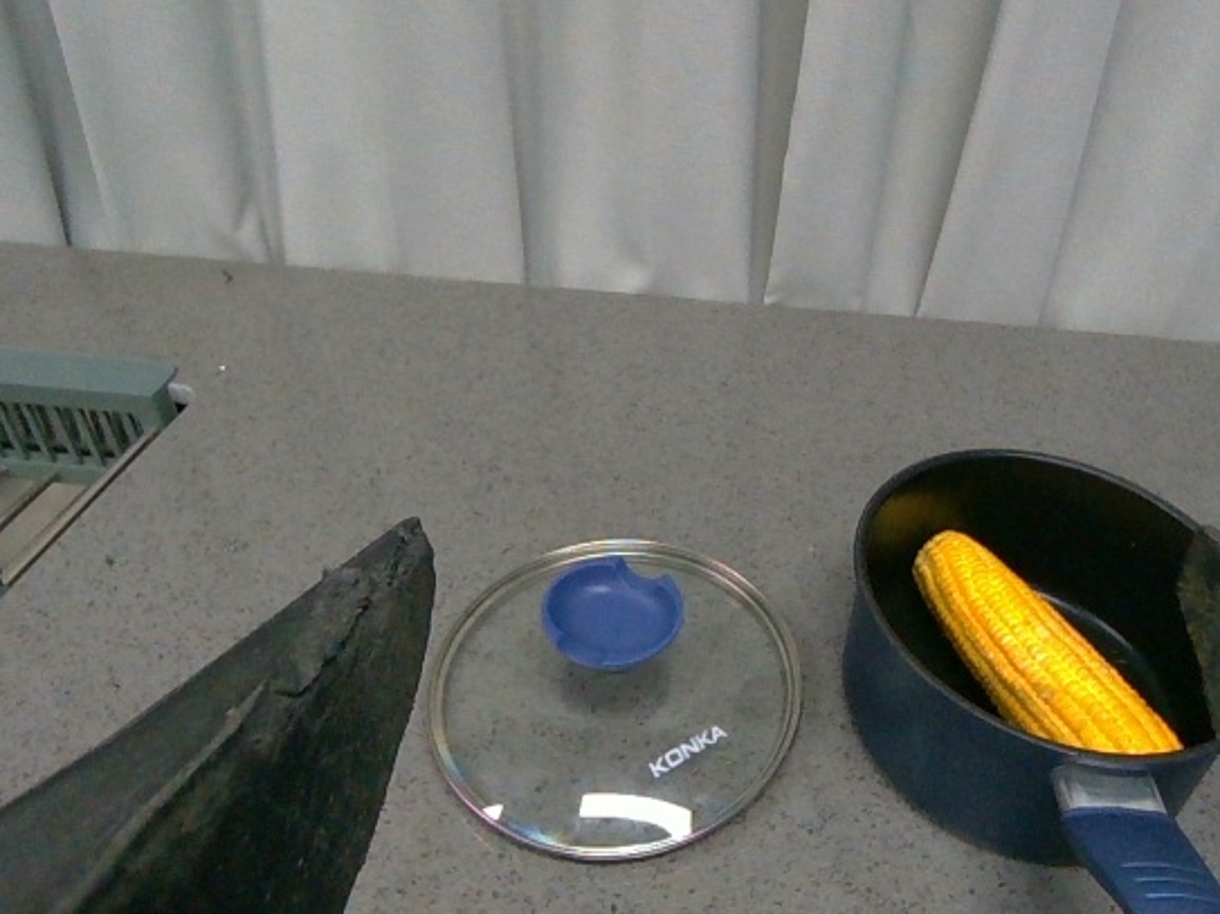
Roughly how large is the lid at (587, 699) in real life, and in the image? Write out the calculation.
Physical size ≈ 16.6 cm
Edges: (430, 699), (798, 699)
Size in the image = 798 - 430 = 368 px
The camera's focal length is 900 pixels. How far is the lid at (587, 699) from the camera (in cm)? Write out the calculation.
Depth = focal length · physical size / size in the image = 900 · 16.6 / 368 = 40.6 cm
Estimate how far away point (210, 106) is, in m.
0.679
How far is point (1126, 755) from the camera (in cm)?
30.0
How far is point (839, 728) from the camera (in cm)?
40.3
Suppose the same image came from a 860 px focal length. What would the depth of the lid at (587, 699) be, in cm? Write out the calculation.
Depth = focal length · physical size / size in the image = 860 · 16.6 / 368 = 38.8 cm
